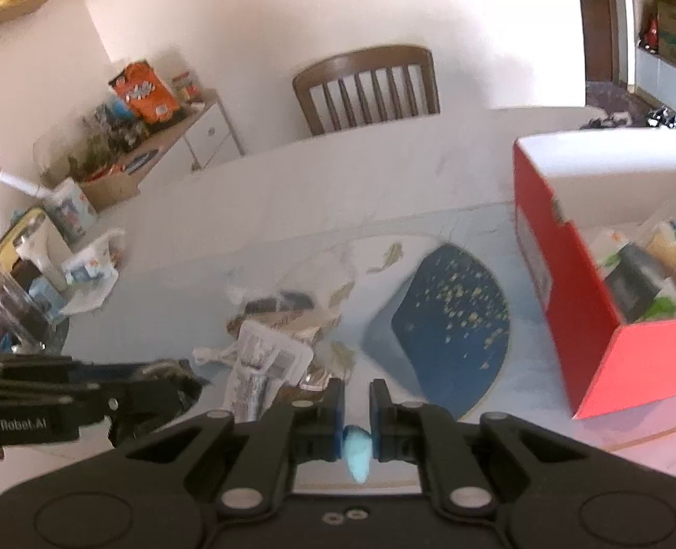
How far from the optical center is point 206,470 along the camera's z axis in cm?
6.6

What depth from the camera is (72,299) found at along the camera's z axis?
541 millimetres

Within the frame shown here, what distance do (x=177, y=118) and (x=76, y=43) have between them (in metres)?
0.52

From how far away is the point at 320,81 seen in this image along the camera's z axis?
1141mm

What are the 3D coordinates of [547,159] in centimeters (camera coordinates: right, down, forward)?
(18.5, -10.6, 30.1)

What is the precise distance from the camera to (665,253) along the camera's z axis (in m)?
0.25

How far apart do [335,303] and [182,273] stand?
24.3 centimetres

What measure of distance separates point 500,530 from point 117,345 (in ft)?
1.62

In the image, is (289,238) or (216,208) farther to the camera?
(216,208)

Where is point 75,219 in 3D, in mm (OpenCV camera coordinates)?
(-608, -135, 744)

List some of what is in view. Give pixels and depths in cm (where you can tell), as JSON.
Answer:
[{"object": "clear wrapped pack", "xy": [263, 373]}, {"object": "round blue mat", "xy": [448, 324], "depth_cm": 31.7}, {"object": "wooden chair", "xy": [368, 85], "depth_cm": 118.3}, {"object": "red box", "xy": [599, 346], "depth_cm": 17.4}]

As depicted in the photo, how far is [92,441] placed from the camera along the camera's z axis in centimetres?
33.0

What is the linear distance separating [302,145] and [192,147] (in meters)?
0.56

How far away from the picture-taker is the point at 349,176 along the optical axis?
1.792ft

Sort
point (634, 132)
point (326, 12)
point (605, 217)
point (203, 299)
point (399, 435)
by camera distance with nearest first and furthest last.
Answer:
point (399, 435) < point (634, 132) < point (605, 217) < point (203, 299) < point (326, 12)

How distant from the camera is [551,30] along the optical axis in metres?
0.95

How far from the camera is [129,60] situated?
112.4 cm

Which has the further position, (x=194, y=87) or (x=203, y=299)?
(x=194, y=87)
